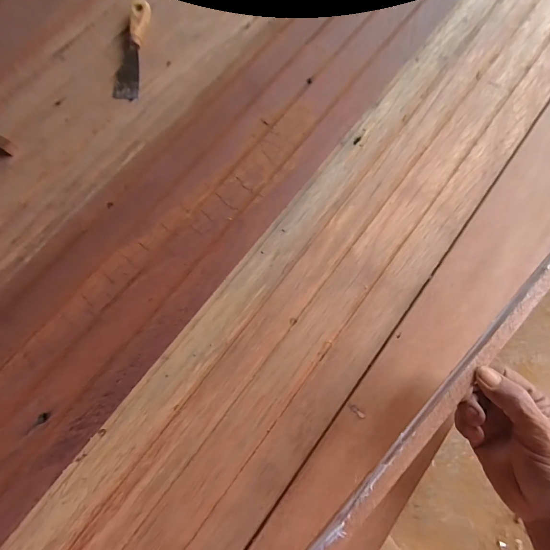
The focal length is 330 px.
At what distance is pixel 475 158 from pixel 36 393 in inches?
24.63

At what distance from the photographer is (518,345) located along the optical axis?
1.168m

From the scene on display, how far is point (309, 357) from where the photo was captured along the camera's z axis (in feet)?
1.274

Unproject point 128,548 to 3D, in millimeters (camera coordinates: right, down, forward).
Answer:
(-149, 280, 340)

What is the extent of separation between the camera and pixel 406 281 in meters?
0.407

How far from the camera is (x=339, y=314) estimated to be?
40.2 cm

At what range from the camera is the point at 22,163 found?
18.84 inches

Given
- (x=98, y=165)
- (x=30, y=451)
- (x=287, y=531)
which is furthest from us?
(x=98, y=165)

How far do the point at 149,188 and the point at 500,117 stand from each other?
0.500 m

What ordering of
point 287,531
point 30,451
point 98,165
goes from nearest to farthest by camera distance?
1. point 287,531
2. point 30,451
3. point 98,165

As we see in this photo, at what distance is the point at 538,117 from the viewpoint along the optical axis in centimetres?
46.5

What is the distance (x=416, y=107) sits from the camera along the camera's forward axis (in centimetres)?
48.2

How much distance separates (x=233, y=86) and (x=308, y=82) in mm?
112

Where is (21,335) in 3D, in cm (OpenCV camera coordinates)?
(-30.1, 7.3, 40.8)

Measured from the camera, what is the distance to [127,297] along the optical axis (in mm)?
418

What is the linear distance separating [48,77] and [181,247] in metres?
0.356

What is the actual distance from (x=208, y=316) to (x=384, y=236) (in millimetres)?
243

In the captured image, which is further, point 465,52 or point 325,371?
point 465,52

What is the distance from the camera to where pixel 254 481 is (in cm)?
35.1

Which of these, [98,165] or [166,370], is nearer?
[166,370]

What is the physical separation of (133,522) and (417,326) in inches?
14.70

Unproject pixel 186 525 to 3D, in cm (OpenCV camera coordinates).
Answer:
(-9.2, 26.0, 34.4)
